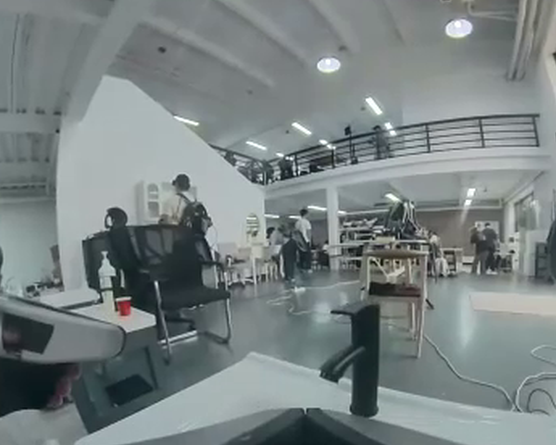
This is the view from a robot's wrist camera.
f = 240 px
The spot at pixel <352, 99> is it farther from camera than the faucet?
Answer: yep
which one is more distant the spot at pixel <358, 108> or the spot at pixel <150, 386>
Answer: spot at pixel <358, 108>
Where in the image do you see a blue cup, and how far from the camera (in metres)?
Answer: not in frame
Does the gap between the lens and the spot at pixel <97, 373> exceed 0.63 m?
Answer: yep
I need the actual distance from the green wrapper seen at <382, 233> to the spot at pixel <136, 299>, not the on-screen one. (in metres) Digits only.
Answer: green wrapper not found
